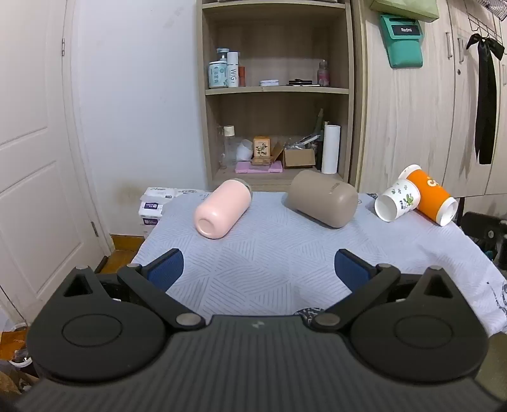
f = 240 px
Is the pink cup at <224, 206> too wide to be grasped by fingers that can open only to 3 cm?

yes

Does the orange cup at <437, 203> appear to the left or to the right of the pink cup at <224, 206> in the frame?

right

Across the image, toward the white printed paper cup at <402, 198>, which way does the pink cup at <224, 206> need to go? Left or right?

right

